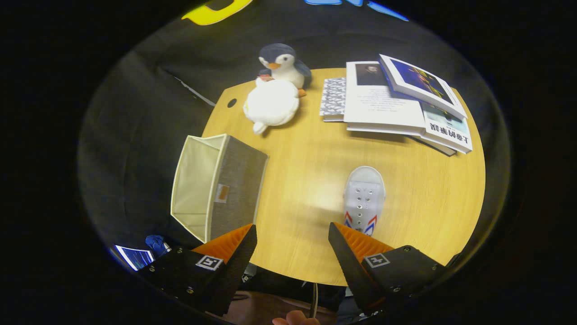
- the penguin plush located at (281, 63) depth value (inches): 10.9
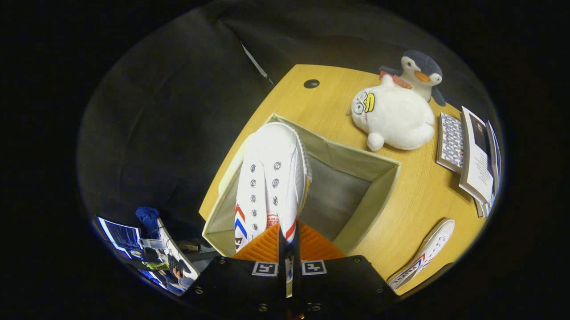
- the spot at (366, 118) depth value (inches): 9.6
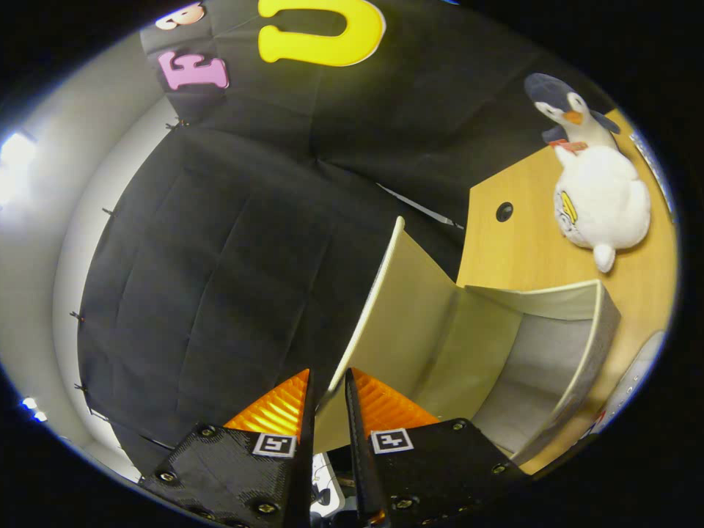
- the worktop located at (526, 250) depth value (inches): 18.1
